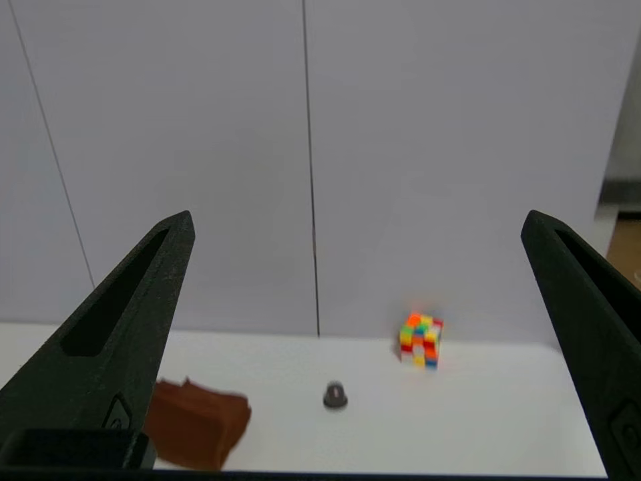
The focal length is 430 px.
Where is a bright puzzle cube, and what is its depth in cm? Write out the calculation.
Position in the image: (420, 331)
Endpoints: (415, 364), (423, 315)
Size in the image = sqrt((423 - 415)^2 + (364 - 315)^2) = 50 px
Real size: about 7.9 cm
Distance from the camera = focal length * real size / size in the image = 430 * 7.9 / 50 = 67.9 cm
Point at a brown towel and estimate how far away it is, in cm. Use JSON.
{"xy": [198, 418], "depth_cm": 54.8}
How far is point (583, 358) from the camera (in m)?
0.089
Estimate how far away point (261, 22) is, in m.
0.549
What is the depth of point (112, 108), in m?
0.627
